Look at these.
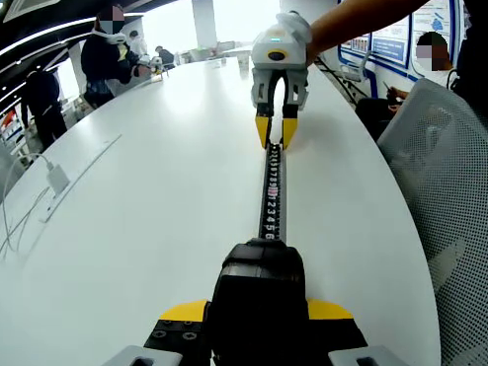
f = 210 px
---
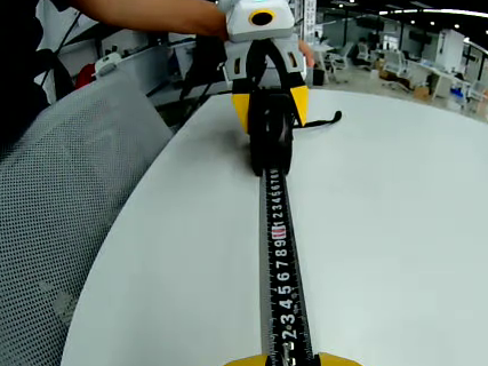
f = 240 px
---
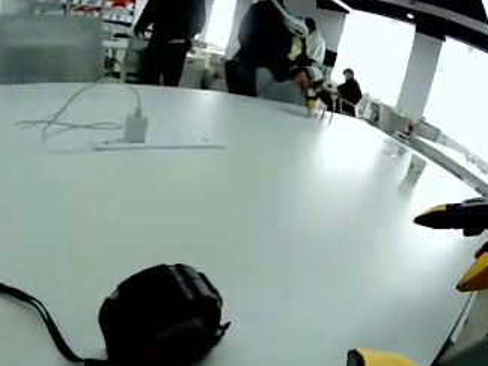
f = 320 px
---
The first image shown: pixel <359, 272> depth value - 16 cm
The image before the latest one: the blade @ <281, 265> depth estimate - 16 cm
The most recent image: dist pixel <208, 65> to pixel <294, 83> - 201 cm
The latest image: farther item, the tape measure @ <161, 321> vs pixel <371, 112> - pixel <371, 112>
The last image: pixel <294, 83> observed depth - 161 cm
